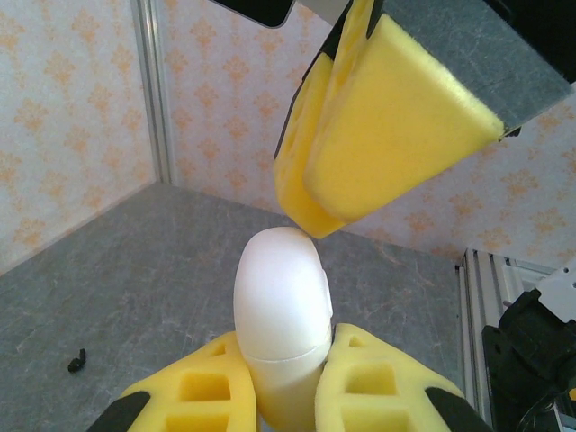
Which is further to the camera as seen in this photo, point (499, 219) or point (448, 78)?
point (499, 219)

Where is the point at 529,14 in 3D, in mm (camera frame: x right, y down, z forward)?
(67, -55, 95)

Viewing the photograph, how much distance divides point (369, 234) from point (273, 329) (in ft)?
2.448

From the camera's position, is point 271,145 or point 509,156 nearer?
point 509,156

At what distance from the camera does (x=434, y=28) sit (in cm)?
6.9

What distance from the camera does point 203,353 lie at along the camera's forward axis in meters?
0.077

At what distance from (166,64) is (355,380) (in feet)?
2.735

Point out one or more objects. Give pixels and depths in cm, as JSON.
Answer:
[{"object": "shut case", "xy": [278, 297], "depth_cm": 6.9}]

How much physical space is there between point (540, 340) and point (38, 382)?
576 mm

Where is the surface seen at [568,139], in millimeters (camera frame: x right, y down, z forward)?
(463, -125, 570)

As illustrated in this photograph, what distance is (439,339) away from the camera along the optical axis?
0.518 m

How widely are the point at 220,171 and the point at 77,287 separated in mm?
410

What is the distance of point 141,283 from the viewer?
0.576 meters

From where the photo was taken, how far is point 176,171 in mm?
903

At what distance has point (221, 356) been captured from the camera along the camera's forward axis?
76 millimetres

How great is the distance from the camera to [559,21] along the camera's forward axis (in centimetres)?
9.3

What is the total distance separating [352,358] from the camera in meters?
0.071

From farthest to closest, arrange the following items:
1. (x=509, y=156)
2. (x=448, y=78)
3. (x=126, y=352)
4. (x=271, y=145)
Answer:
(x=271, y=145), (x=509, y=156), (x=126, y=352), (x=448, y=78)
